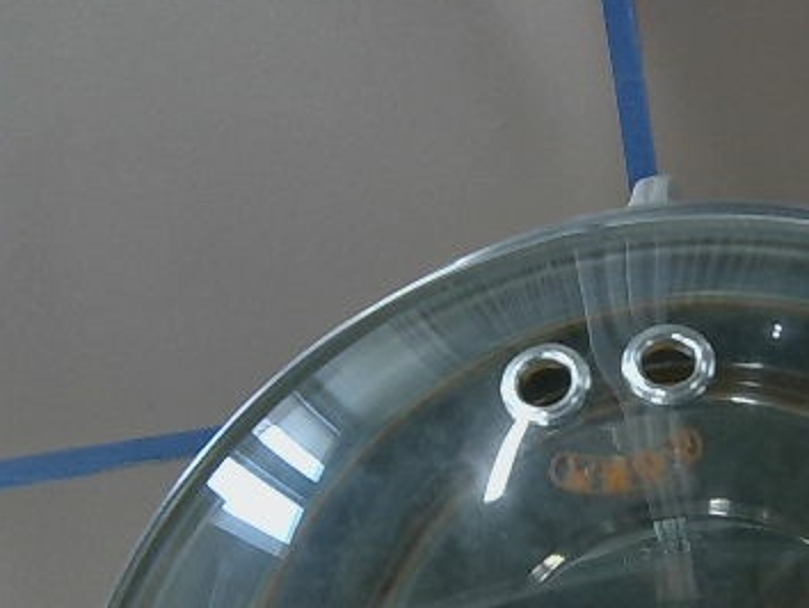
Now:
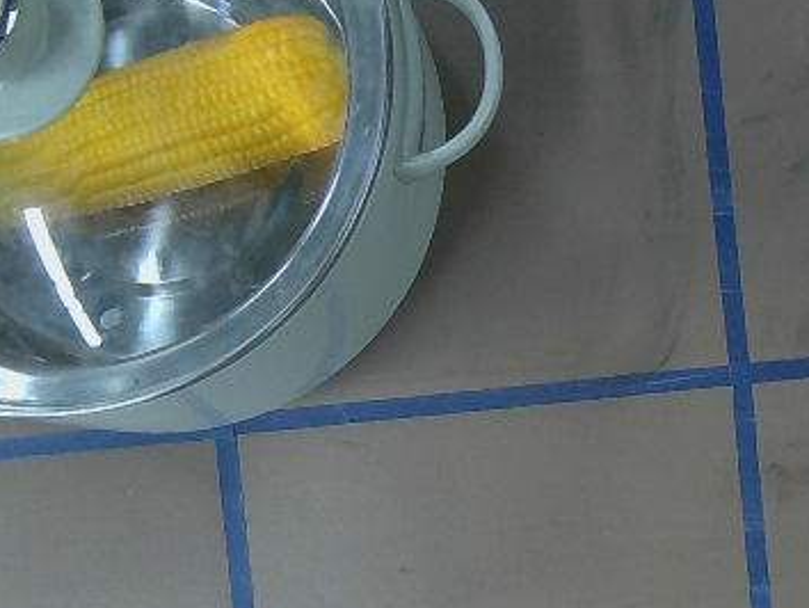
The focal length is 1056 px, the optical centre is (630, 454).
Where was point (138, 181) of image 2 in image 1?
out of view
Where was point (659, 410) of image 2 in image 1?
out of view
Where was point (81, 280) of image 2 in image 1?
out of view
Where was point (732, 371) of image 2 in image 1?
out of view
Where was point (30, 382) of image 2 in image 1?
out of view
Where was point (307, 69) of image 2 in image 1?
out of view
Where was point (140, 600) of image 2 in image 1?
out of view
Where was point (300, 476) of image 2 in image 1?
out of view
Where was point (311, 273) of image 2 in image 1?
out of view
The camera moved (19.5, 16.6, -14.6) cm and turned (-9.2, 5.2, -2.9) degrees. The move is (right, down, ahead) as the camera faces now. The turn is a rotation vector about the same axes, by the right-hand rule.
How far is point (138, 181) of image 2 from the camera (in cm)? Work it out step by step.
Same point in image 1: out of view, so can't triangulate
Depth by eye: about 41.5 cm
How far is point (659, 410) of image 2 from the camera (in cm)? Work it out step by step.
Same point in image 1: out of view, so can't triangulate
Depth by eye: about 50.1 cm
